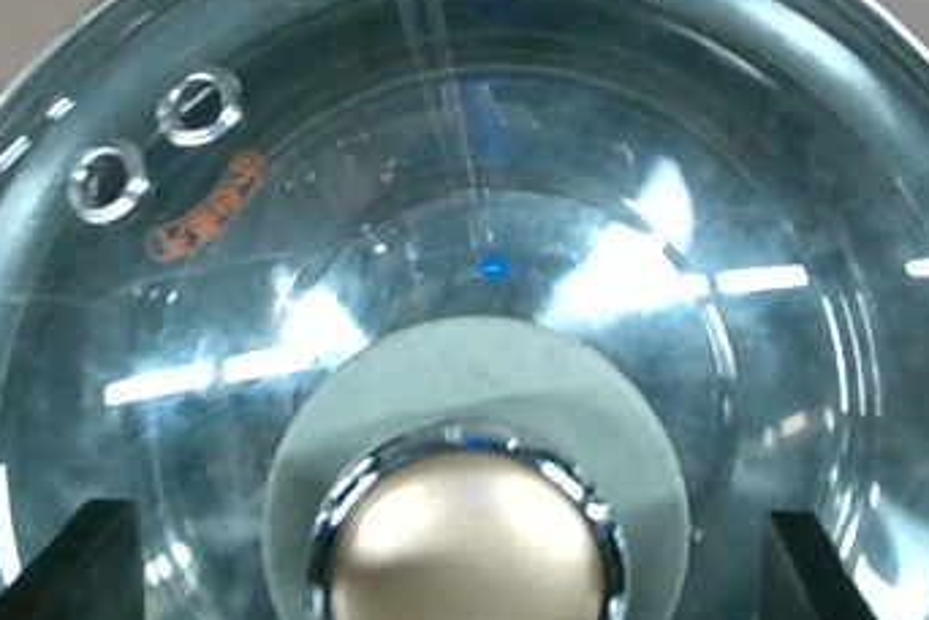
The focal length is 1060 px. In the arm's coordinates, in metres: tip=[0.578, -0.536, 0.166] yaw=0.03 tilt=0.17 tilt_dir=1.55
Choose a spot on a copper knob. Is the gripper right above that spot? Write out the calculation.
Copper knob: pixel (471, 569)
Going straight down, the gripper lands at: (453, 565)
Offset right in the picture ~ 0.004 m
Offset up in the picture ~ 0.007 m
Picture right, in the arm's axes = (cos(yaw), sin(yaw)) = (cos(0.03), sin(0.03)) = (1.000, 0.030)
Picture up, in the arm's axes = (-sin(yaw), cos(yaw)) = (-0.030, 1.000)
Move = offset right * picture right + offset up * picture up = 0.004 * (1.000, 0.030) + 0.007 * (-0.030, 1.000) = (0.004, 0.007) m
Target = tip + move = (0.578, -0.536) + (0.004, 0.007) = (0.582, -0.529) m
Length of the move = sqrt(0.004**2 + 0.007**2) = 0.008 m
Lined up (within 0.02 m)? 0.008 < 0.02, so yes
